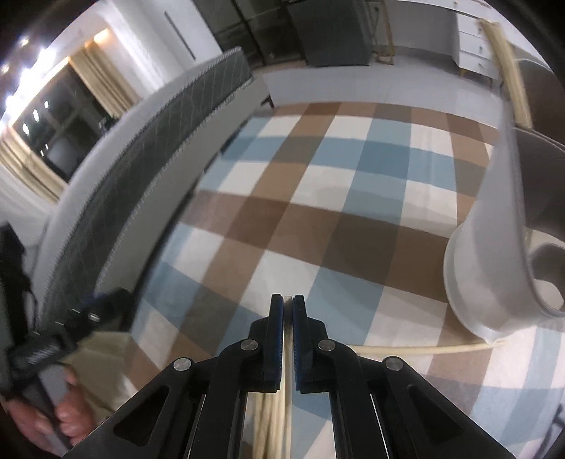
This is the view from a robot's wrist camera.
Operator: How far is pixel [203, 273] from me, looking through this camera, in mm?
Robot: 246 mm.
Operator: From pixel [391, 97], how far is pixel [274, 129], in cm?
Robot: 95.1 cm.
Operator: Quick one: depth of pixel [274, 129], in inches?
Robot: 13.5 in.
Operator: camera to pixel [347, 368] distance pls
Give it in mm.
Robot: 65 mm.
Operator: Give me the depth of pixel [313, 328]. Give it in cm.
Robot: 9.2 cm.
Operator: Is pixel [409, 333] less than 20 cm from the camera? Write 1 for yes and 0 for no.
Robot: 1
